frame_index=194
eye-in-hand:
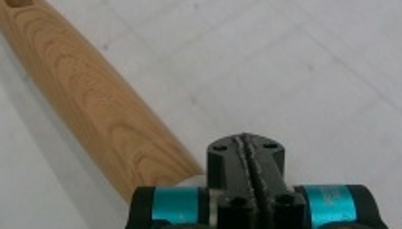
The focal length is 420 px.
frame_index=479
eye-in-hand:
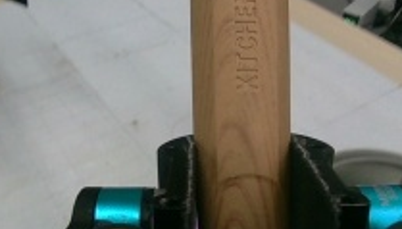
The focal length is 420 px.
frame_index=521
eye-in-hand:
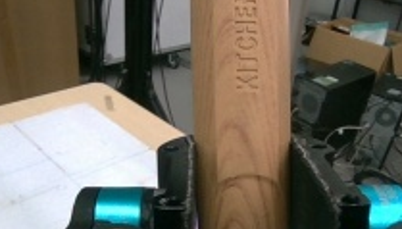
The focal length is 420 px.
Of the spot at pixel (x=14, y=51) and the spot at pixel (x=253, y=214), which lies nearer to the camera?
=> The spot at pixel (x=253, y=214).
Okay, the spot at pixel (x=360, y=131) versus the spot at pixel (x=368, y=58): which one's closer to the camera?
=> The spot at pixel (x=360, y=131).
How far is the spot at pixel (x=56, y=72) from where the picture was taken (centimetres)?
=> 211.7 cm.
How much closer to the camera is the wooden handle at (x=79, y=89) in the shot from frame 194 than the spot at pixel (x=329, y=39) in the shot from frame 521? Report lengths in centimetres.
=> 254.5 cm.
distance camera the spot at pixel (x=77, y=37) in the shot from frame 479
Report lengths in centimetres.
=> 48.2 cm.
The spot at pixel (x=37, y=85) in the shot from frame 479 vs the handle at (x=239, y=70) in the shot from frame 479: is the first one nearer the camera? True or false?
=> False.
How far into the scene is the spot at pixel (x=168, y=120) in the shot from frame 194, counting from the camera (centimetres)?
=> 13.7 cm.
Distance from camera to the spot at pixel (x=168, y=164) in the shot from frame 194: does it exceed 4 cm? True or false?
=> True.
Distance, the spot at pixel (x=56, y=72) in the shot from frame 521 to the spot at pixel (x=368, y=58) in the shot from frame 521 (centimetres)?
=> 173.1 cm.
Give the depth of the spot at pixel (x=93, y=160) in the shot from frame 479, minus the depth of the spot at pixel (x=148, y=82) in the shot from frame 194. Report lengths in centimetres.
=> 18.4 cm.
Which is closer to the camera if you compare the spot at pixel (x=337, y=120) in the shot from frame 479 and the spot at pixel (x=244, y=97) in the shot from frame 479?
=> The spot at pixel (x=244, y=97) in the shot from frame 479.
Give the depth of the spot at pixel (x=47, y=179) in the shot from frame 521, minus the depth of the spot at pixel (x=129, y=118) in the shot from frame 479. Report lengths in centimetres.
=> 17.4 cm.
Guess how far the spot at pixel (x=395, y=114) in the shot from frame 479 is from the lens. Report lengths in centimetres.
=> 38.1 cm.
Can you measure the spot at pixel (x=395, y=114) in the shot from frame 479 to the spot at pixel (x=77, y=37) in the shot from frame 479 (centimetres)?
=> 34.2 cm.
